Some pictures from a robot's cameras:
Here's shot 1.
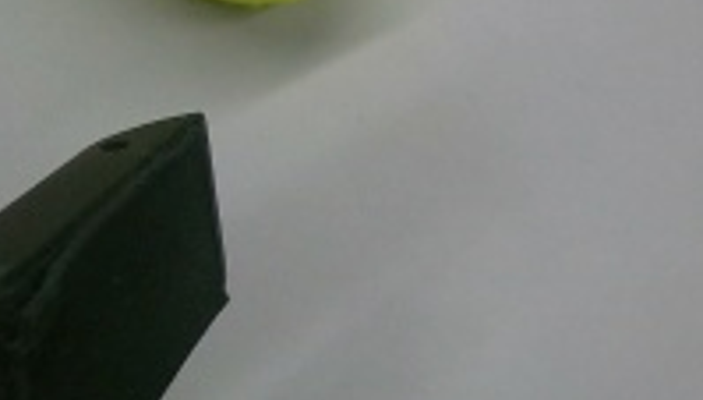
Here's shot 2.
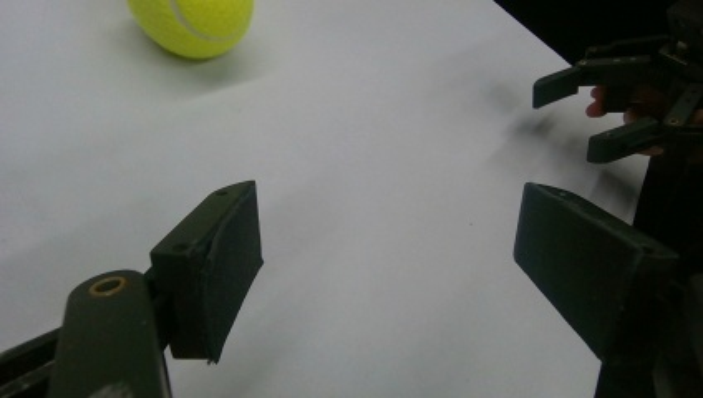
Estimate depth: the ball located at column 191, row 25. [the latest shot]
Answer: 18.2 cm.
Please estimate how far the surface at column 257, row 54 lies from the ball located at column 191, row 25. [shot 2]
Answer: 6.4 cm.
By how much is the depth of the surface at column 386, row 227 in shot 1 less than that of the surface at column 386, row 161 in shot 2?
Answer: 4.7 cm.
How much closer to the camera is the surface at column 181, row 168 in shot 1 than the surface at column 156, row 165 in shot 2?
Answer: 8.6 cm.
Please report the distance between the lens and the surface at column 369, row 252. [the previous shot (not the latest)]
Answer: 18.5 cm.
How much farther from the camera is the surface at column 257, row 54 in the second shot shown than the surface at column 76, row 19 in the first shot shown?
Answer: 4.4 cm.
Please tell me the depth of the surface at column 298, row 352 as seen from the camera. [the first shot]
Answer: 17.3 cm.
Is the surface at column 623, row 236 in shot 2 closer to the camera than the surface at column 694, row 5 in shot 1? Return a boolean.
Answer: True
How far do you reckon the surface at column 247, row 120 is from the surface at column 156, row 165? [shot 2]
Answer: 5.8 cm.
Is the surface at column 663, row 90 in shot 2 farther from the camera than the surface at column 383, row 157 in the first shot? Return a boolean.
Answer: True
